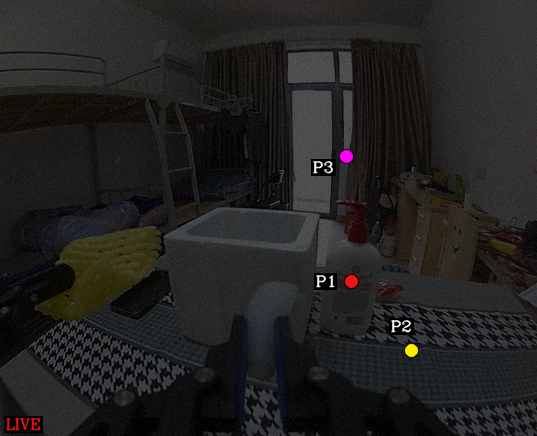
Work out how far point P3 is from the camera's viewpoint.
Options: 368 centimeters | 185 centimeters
368 centimeters
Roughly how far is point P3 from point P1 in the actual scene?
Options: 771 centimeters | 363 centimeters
363 centimeters
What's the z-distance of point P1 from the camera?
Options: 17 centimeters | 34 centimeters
34 centimeters
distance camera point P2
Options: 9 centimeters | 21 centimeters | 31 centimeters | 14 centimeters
31 centimeters
